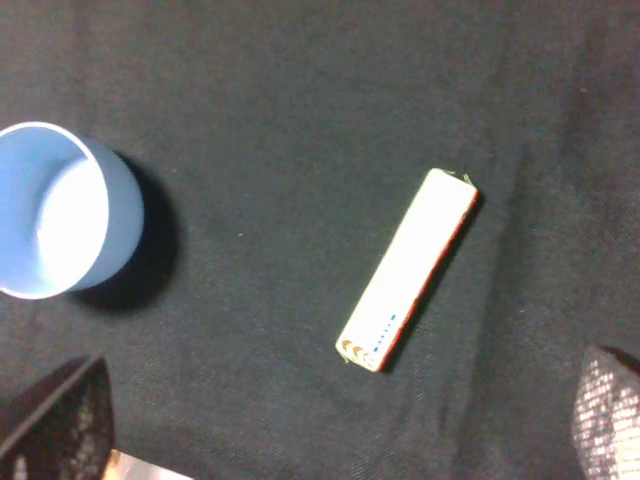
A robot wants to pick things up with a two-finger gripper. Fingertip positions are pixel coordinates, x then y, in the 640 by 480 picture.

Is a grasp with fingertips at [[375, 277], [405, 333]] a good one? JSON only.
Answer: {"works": false, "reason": "too_narrow"}

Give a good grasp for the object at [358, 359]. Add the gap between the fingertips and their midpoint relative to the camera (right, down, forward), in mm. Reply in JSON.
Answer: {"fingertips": [[370, 250], [445, 292]], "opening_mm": 52, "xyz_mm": [53, 19, 377]}

